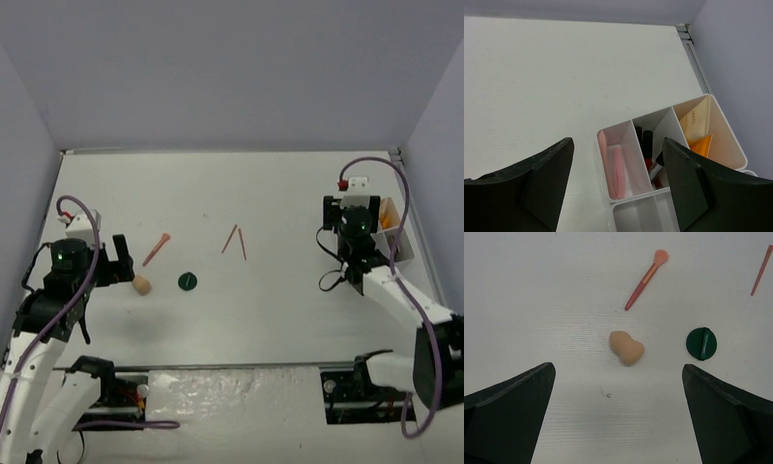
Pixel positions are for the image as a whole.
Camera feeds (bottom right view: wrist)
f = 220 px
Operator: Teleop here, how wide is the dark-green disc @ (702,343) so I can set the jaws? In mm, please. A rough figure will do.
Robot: 50 millimeters
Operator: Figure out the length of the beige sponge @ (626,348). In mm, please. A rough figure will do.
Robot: 57 millimeters
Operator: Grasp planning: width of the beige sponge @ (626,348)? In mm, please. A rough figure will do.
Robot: 34 millimeters
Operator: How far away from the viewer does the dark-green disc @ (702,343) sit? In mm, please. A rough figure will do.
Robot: 345 millimeters
